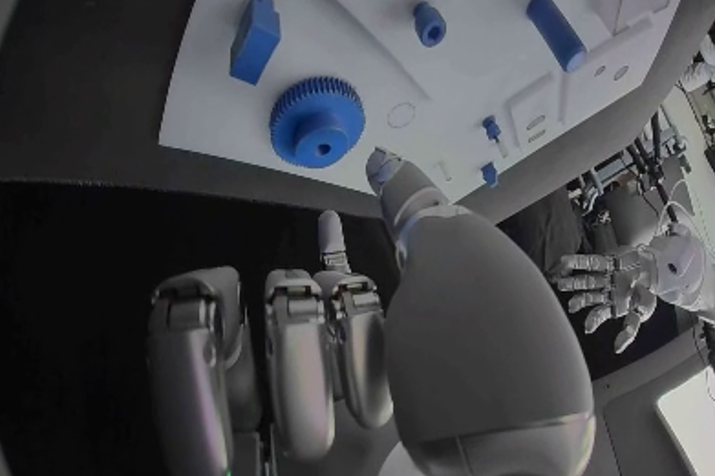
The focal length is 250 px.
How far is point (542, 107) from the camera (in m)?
0.208
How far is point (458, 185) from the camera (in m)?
0.329
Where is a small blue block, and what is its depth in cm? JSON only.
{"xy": [255, 37], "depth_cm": 6.6}
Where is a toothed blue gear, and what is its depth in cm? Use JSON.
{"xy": [313, 121], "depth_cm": 12.5}
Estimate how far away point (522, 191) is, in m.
0.504
